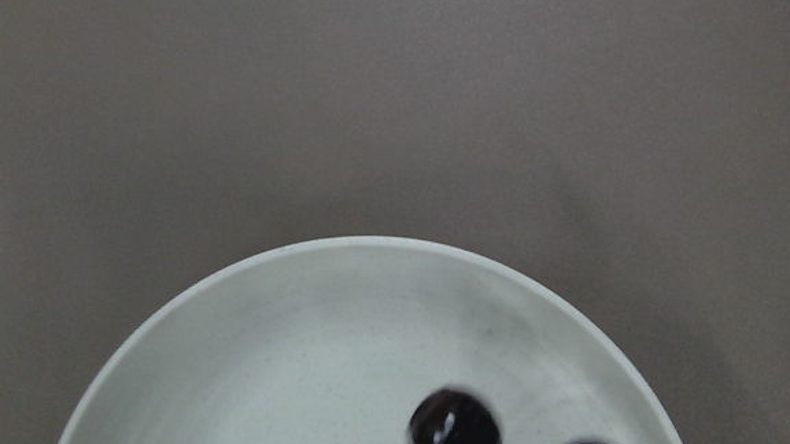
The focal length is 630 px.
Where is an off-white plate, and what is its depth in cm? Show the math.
Pixel: (235, 425)
Edges: (81, 399), (657, 399)
Apparent size = 657 − 81 = 576 px
Physical size ≈ 16.9 cm
Distance = focal length × physical size ÷ apparent size = 630 × 16.9 ÷ 576 = 18.5 cm
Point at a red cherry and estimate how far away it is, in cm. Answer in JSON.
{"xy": [453, 436], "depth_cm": 19.4}
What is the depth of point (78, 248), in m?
0.229
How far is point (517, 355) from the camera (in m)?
0.201
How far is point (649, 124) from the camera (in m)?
0.222
